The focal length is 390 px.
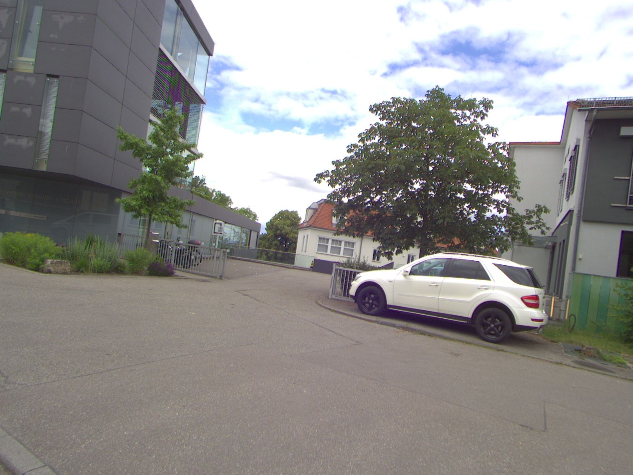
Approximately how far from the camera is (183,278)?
13290 mm

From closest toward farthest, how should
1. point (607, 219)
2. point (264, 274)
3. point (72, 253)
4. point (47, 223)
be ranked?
point (72, 253)
point (607, 219)
point (47, 223)
point (264, 274)

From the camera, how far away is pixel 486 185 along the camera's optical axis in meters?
11.4

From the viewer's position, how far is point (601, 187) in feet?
45.6

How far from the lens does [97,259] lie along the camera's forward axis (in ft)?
39.2

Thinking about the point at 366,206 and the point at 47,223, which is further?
the point at 47,223

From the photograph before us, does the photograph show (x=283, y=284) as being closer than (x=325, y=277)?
Yes

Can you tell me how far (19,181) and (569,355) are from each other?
2068cm

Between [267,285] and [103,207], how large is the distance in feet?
26.3

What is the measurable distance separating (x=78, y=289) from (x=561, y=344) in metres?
10.7

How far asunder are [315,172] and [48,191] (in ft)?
38.2

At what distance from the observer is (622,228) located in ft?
44.5

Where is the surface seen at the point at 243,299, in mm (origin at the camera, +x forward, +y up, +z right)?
(10304, -1576, -1893)

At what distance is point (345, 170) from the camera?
12.8 metres

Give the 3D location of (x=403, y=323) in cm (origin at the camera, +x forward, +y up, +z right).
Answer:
(894, -193, 203)

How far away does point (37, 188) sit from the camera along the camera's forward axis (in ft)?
56.2

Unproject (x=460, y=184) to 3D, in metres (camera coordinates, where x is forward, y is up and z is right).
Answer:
(13.35, 1.75, 4.96)

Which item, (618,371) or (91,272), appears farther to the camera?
(91,272)

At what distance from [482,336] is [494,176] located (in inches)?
177

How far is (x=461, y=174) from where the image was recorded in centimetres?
1087

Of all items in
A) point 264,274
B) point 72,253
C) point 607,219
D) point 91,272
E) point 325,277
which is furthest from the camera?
point 325,277

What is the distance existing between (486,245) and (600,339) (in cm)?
377

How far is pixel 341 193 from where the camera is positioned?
48.8 feet
